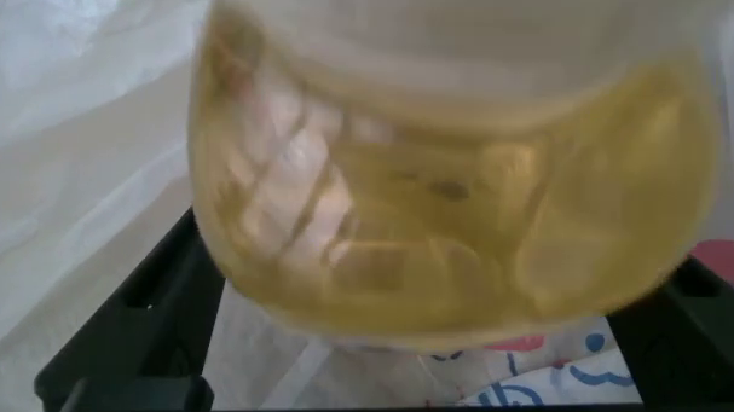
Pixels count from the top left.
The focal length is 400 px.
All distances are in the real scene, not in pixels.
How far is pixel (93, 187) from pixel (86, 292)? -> 0.047m
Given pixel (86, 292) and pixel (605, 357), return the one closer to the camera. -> pixel (605, 357)
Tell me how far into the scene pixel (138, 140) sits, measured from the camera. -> 0.154m
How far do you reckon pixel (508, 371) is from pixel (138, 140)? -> 0.171m
